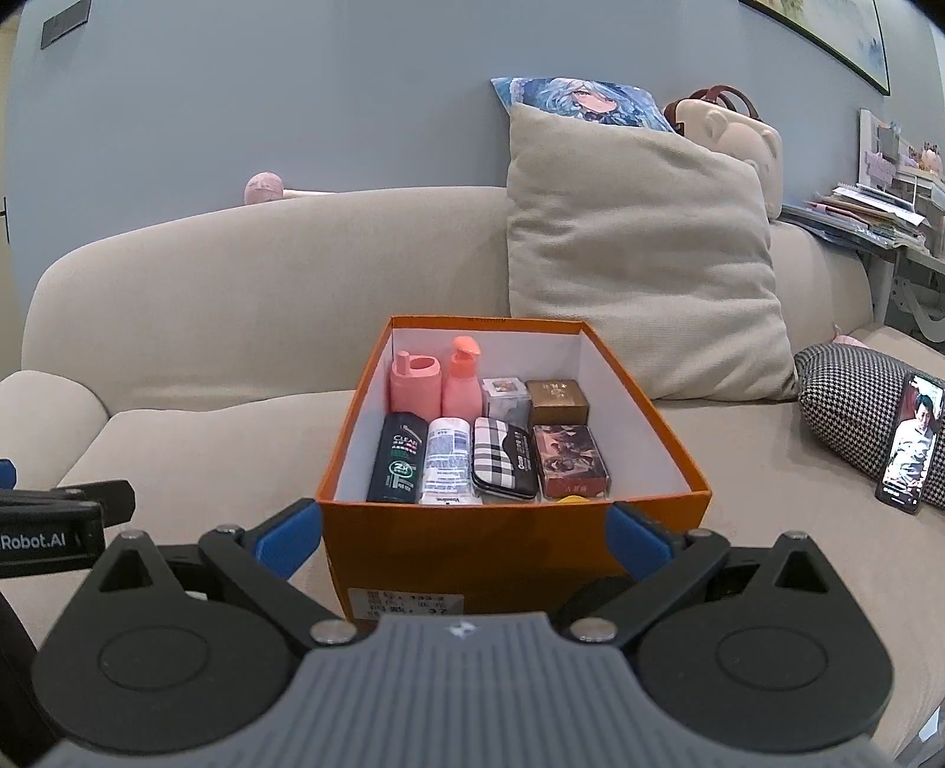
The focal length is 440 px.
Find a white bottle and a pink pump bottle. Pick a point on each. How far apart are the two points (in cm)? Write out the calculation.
White bottle: at (446, 461), depth ~ 36.7 cm
Pink pump bottle: at (461, 381), depth ~ 41.4 cm
Difference in the image plane ~ 7.0 cm
Depth difference = 41.4 - 36.7 = 4.7 cm
Total distance = sqrt(difference in the image plane**2 + depth difference**2) = sqrt(7.0**2 + 4.7**2) = 8.4 cm
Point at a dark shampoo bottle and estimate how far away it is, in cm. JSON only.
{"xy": [398, 457], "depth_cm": 35.5}
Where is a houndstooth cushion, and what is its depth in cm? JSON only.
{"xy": [850, 407], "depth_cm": 34.5}
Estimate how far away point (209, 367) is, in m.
0.530
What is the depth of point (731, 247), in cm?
46.5
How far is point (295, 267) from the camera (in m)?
0.528
